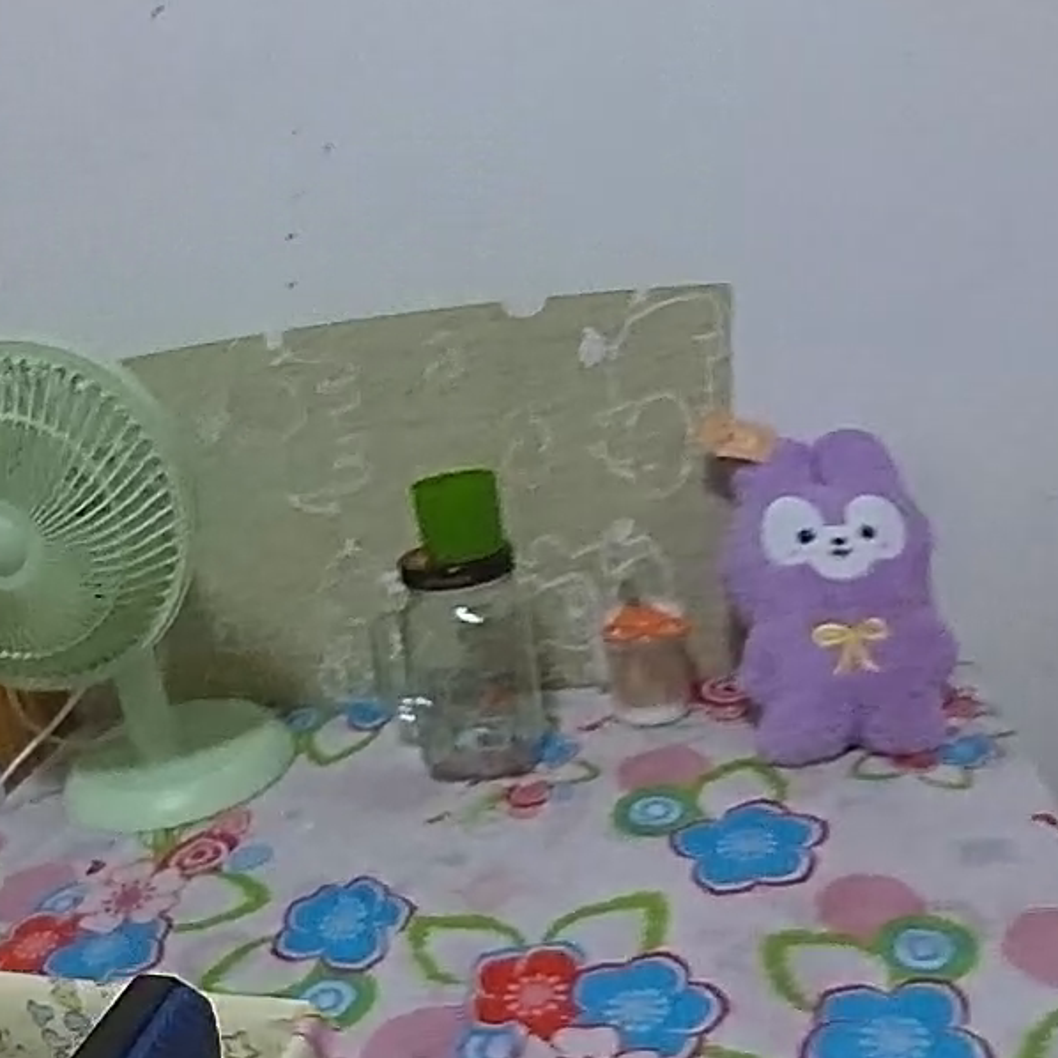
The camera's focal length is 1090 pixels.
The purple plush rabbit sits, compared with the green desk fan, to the right in the photo.
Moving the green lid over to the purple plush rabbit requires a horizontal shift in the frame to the right.
